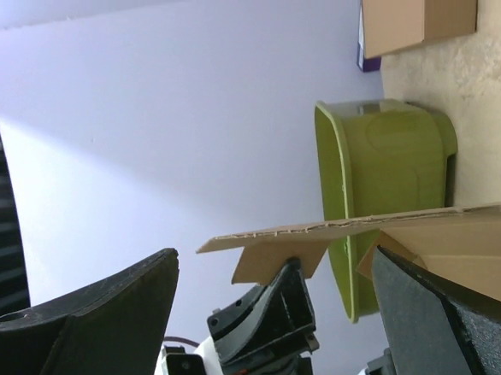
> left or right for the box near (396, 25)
Right.
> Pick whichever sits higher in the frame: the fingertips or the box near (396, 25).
The box near (396, 25).
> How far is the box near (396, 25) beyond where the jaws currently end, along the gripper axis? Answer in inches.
16.2 in.
